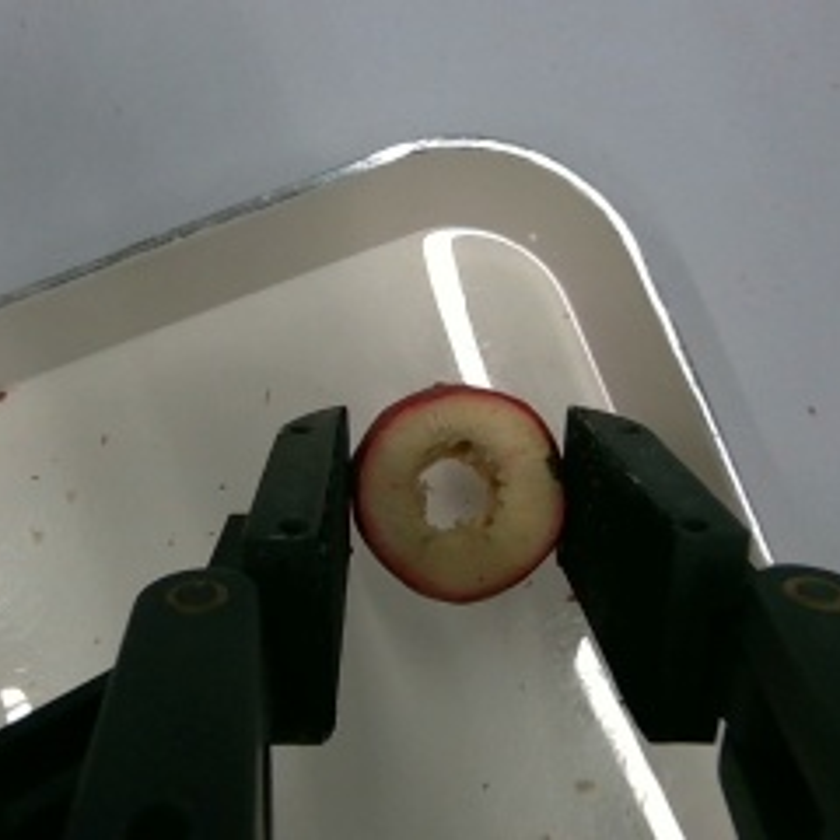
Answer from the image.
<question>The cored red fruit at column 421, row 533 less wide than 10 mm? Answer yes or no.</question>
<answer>no</answer>
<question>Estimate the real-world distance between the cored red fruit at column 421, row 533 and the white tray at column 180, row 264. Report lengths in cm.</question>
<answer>about 6.7 cm</answer>
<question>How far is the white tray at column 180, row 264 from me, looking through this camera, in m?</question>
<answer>about 0.125 m</answer>
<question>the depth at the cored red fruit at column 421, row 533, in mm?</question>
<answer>about 86 mm</answer>
